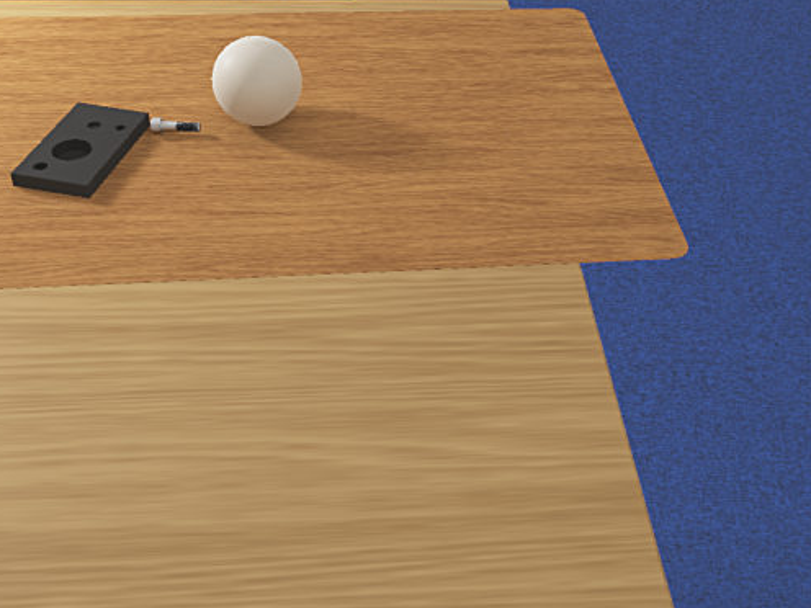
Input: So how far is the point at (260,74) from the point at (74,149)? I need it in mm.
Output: 148
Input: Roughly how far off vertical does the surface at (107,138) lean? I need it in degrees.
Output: 89
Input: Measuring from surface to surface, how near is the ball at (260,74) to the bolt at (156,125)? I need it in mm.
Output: 20
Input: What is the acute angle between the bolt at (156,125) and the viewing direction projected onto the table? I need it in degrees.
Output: 88
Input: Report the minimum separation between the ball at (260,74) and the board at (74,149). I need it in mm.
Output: 53
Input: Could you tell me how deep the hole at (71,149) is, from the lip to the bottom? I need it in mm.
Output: 10
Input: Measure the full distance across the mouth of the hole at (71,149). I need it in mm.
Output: 29
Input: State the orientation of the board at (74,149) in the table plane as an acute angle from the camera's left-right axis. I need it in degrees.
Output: 76
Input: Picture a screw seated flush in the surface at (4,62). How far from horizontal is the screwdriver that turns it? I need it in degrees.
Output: 90
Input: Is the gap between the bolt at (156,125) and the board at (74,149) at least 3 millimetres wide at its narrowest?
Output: yes
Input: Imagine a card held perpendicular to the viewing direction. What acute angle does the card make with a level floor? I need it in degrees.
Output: 50
